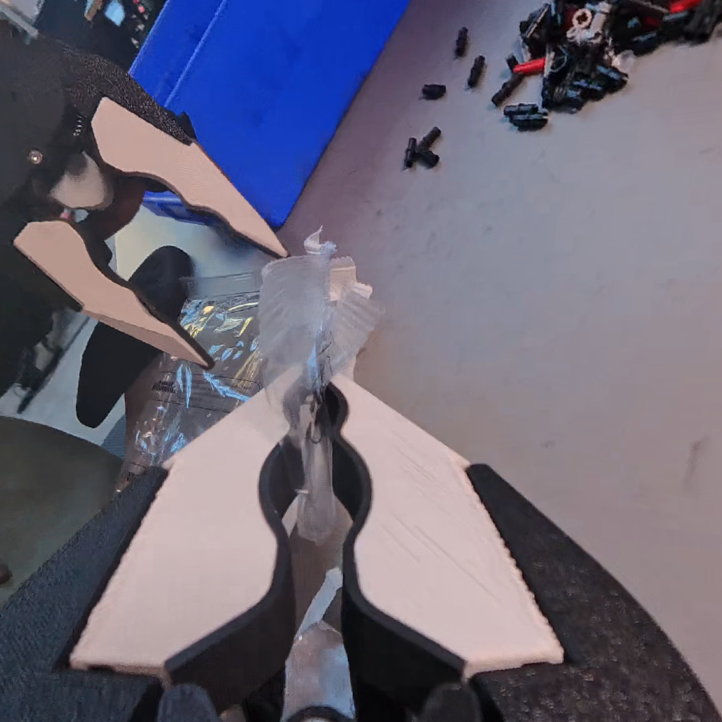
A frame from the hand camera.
estimated depth of the spot at (449, 87): 308 mm.
estimated depth of the spot at (503, 95): 267 mm.
estimated depth of the spot at (617, 183): 204 mm.
estimated depth of the spot at (430, 605): 68 mm.
